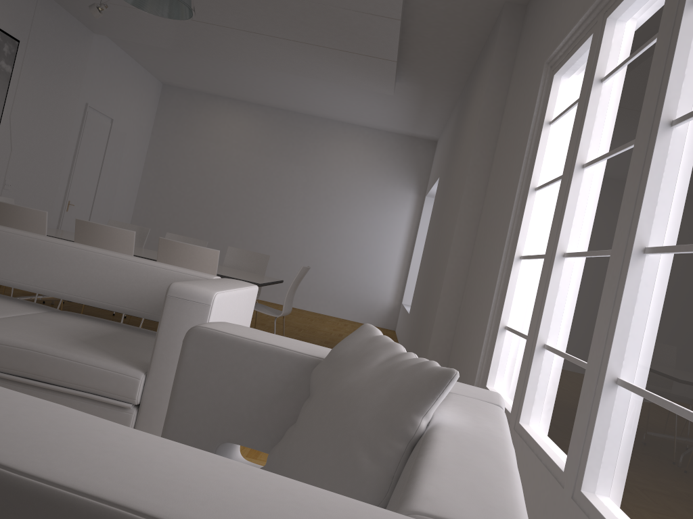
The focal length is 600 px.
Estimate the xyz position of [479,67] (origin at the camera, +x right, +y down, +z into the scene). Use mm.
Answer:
(1341, -1808, 6052)

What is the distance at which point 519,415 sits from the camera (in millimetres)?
2660

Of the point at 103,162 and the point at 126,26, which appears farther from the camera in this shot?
the point at 103,162

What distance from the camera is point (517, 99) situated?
4.50 metres

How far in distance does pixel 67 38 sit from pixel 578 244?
7.28 metres

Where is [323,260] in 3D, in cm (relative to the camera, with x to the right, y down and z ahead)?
(-41, 25, 1088)

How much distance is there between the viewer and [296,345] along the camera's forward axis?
1.46m

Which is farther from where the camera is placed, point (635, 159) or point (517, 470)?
point (635, 159)

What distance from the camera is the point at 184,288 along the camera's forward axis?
2175 millimetres

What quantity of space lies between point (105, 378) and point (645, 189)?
1930 mm

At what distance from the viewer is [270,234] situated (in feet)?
35.9

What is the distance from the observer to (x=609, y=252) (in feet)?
7.01

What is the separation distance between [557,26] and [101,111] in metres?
7.43

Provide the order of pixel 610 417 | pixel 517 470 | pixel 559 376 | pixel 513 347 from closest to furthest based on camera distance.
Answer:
1. pixel 517 470
2. pixel 610 417
3. pixel 559 376
4. pixel 513 347

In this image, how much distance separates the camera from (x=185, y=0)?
10.8ft

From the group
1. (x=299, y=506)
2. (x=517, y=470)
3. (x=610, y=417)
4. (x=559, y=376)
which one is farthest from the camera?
(x=559, y=376)

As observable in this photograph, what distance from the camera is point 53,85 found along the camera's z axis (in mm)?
7534

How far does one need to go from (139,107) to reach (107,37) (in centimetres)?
168

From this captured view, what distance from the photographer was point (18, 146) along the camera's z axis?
280 inches

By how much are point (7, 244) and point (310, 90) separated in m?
6.98

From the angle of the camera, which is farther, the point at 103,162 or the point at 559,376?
the point at 103,162

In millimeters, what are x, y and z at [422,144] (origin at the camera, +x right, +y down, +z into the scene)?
(1378, -1861, 10858)

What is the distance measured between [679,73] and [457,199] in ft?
11.6
